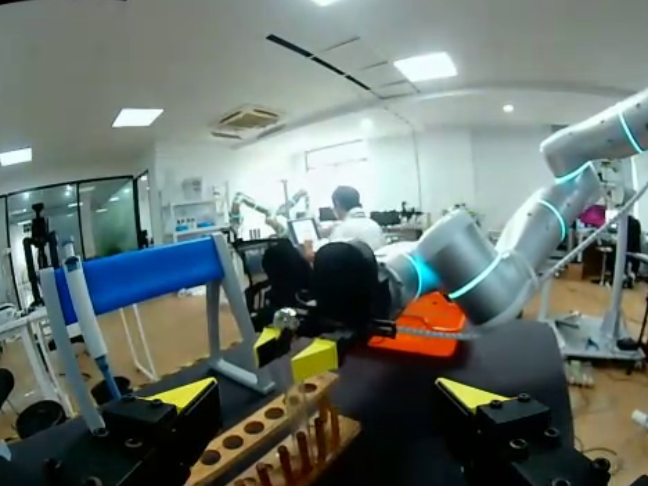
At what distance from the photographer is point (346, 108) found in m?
4.030

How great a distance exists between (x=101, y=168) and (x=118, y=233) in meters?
1.367

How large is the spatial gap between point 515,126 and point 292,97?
369.2 centimetres

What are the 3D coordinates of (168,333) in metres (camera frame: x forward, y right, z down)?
(2.721, -1.671, 0.921)

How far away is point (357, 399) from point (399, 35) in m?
2.790

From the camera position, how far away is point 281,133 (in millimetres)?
4710

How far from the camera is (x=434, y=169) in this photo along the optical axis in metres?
4.955

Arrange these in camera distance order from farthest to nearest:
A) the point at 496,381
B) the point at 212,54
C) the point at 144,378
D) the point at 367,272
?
the point at 212,54
the point at 144,378
the point at 496,381
the point at 367,272

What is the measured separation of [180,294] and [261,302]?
325.0 centimetres

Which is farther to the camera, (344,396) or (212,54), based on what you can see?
(212,54)

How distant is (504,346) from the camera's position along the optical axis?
1.666ft

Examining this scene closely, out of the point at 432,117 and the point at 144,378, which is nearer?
the point at 144,378

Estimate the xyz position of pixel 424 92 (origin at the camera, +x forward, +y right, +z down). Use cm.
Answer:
(340.4, 131.5, -204.9)

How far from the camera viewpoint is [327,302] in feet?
1.036

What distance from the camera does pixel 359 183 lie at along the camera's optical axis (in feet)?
19.203

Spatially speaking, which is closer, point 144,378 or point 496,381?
point 496,381

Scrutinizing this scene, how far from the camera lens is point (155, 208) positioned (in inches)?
174.64

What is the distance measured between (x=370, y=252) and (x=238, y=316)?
0.253m

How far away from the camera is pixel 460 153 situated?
4635mm

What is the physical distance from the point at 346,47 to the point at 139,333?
12.003 feet

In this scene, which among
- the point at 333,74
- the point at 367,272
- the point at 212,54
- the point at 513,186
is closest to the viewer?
the point at 367,272

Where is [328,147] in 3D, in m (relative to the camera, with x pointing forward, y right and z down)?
(6.097, 0.103, -2.058)

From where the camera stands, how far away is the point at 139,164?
185.46 inches
